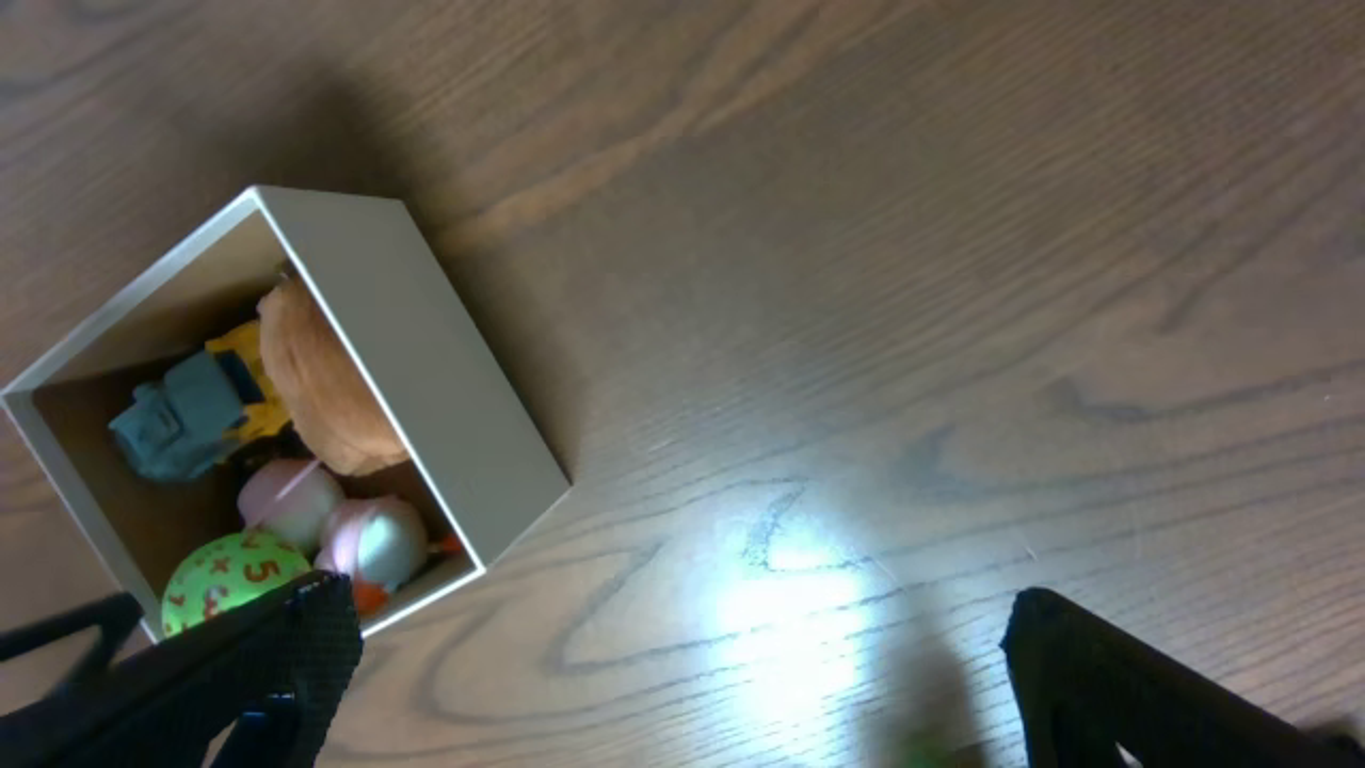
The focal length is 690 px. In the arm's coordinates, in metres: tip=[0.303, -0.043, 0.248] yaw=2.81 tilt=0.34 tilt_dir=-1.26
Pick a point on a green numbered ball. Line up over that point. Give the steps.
Green numbered ball: pixel (248, 564)
Where the gripper would land: (786, 368)
Gap right in the picture ≈ -0.254 m
Gap up in the picture ≈ -0.095 m
Picture right, in the arm's axes = (cos(yaw), sin(yaw)) = (cos(2.81), sin(2.81)) = (-0.946, 0.326)
Picture up, in the arm's axes = (-sin(yaw), cos(yaw)) = (-0.326, -0.946)
Move = gap right * picture right + gap up * picture up = -0.254 * (-0.946, 0.326) + (-0.095) * (-0.326, -0.946) = (0.271, 0.007) m
Goal = tip + move = (0.303, -0.043) + (0.271, 0.007) = (0.574, -0.036) m
Distance to move = sqrt(0.271^2 + 0.007^2) = 0.271 m
Lined up before the move (within 0.02 m)? 0.271 >= 0.02, so no
